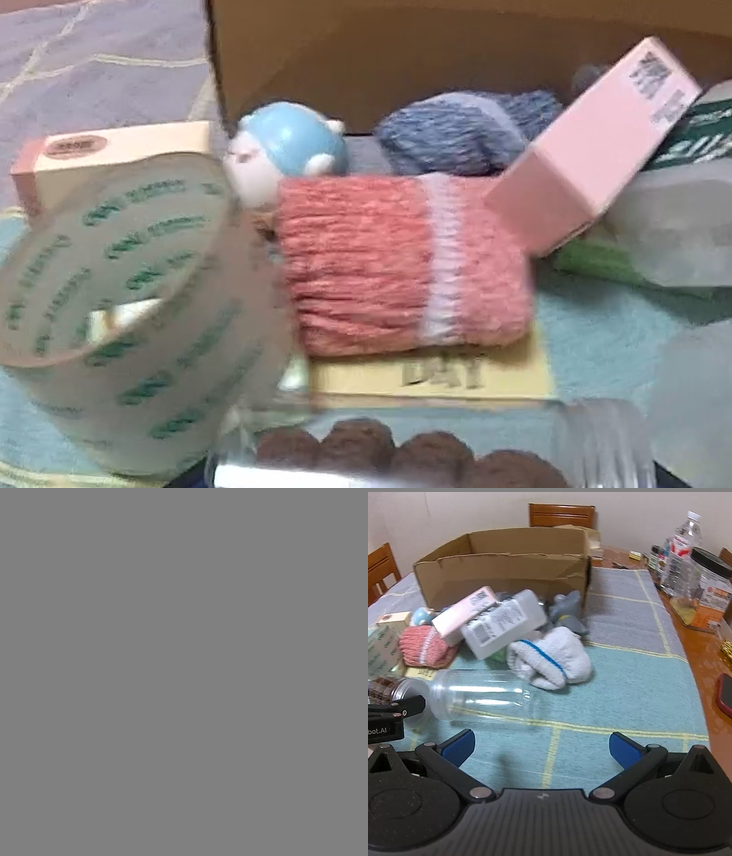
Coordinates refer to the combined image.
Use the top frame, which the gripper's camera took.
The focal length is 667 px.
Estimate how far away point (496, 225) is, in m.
0.216
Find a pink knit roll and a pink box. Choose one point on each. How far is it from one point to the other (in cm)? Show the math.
Pink knit roll: at (402, 265), depth ~ 19.8 cm
Pink box: at (600, 144), depth ~ 19.3 cm
Offset across the image ~ 7.0 cm
Depth offset = 19.8 - 19.3 = 0.5 cm
Straight-line distance = sqrt(offset across the image**2 + depth offset**2) = sqrt(7.0**2 + 0.5**2) = 7.0 cm
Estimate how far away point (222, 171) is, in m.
0.172
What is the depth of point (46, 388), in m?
0.141
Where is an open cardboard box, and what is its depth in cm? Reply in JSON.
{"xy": [493, 1], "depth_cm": 25.9}
